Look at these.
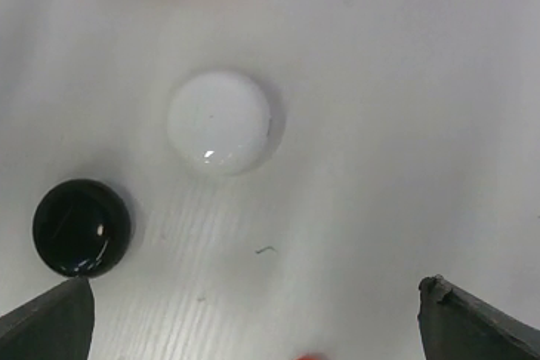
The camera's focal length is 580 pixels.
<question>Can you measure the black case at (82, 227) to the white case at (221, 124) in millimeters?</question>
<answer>Straight line: 82mm.</answer>
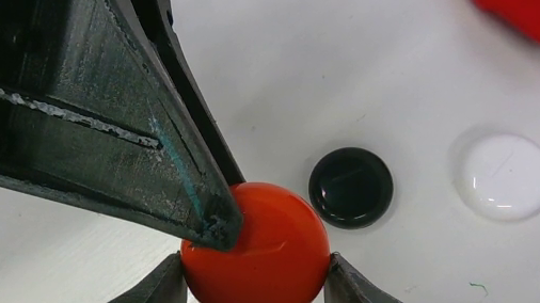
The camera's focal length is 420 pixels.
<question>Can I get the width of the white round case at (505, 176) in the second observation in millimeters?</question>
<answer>Just about 50mm.</answer>
